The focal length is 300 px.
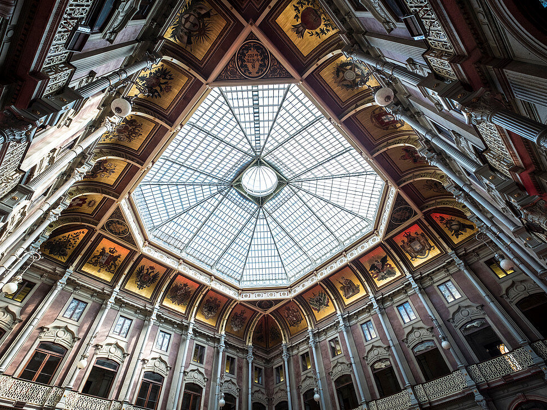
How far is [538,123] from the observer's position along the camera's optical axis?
5653 mm

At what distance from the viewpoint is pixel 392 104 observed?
486 inches

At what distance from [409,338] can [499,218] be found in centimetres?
1092

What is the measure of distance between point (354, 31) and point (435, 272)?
16.0 meters

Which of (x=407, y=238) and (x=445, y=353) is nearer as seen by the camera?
(x=445, y=353)

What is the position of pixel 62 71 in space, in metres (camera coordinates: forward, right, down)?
(7.37, -5.30, -3.34)

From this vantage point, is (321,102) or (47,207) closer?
(47,207)

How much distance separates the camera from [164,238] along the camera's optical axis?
24.6 m

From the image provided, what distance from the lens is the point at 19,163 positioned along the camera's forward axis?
8439 mm

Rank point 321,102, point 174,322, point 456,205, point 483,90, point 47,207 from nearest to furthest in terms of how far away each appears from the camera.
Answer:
1. point 483,90
2. point 47,207
3. point 321,102
4. point 456,205
5. point 174,322

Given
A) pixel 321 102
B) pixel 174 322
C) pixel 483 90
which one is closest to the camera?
pixel 483 90

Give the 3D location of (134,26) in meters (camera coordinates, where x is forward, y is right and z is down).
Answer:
(10.03, -4.76, -6.10)

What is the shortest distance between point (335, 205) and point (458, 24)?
18.4m

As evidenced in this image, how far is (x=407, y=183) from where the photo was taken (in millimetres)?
19382

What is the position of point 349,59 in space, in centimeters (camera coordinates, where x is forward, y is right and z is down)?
(1432, 362, -700)

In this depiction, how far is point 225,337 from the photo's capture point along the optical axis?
81.6 feet

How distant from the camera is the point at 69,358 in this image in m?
16.8

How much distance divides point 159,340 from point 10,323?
8.82 meters

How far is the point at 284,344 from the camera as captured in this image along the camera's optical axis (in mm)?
25733

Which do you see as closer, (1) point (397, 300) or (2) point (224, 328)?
(1) point (397, 300)

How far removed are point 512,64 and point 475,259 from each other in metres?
15.3

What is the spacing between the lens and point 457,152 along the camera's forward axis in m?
10.5

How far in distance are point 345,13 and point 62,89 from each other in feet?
33.9
